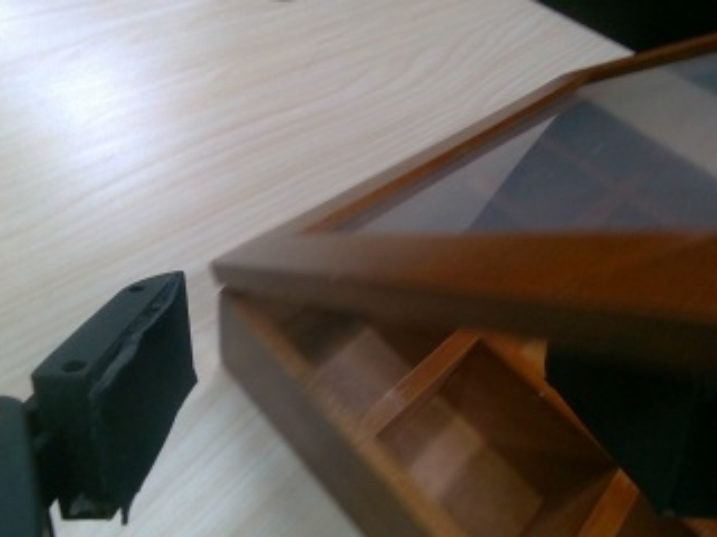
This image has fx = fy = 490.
How far off is pixel (28, 59) from whoever took this picture (mm)? A rough figure will do.
300 millimeters
Depth estimate for pixel (202, 486), please. In mm, please. A rough figure will do.
173 millimeters
How much distance lies between pixel (28, 59) and pixel (173, 484), point to point (mm)? A rough figure will do.
291 millimeters
How far does the camera sit from pixel (312, 361) (mm)? A rough figure will do.
210 millimeters
What's the straight distance from pixel (274, 408) over to pixel (202, 486) (mm)? A rough figure will do.
38 millimeters
